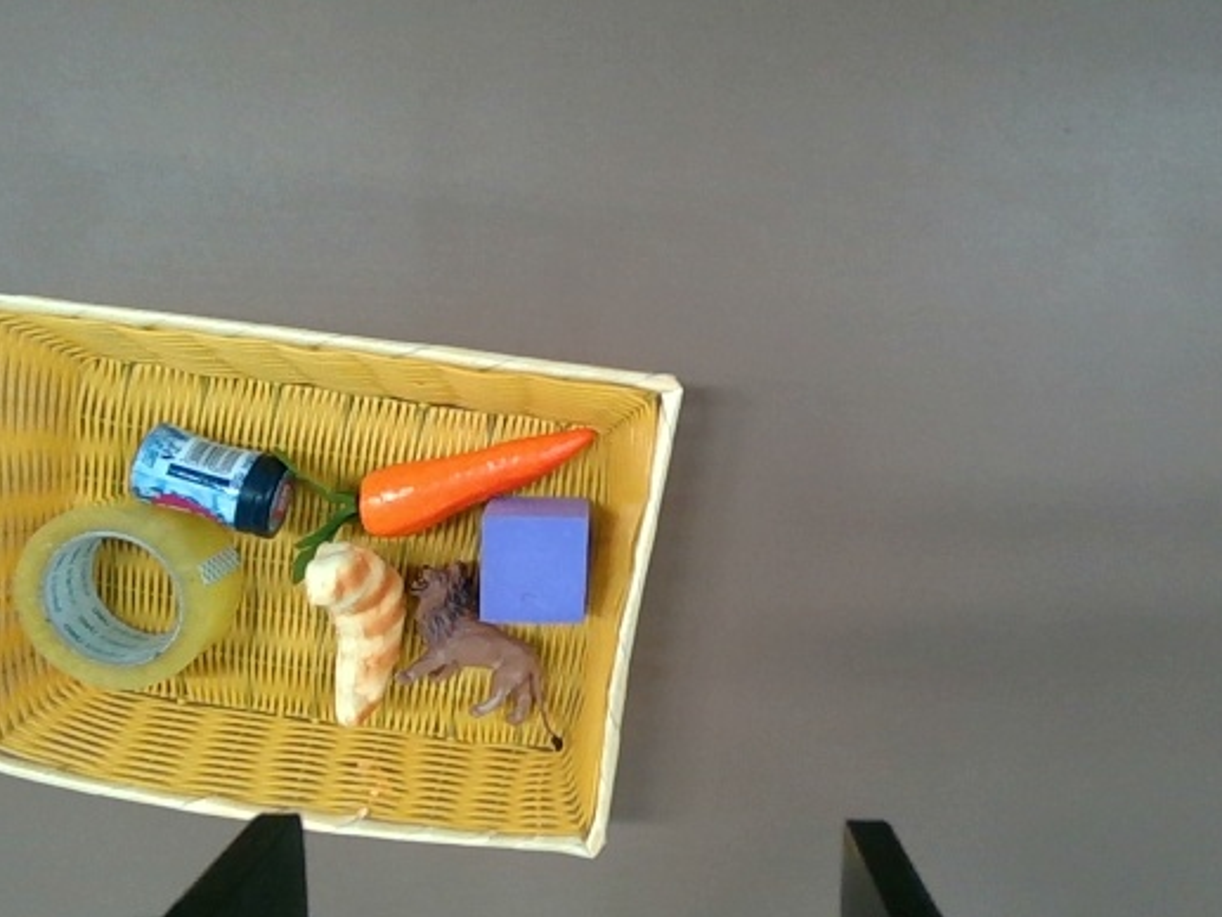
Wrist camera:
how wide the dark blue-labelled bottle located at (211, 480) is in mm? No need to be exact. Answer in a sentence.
I'd estimate 40 millimeters.
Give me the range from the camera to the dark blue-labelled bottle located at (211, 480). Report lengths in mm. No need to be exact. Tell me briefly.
Around 517 millimeters.
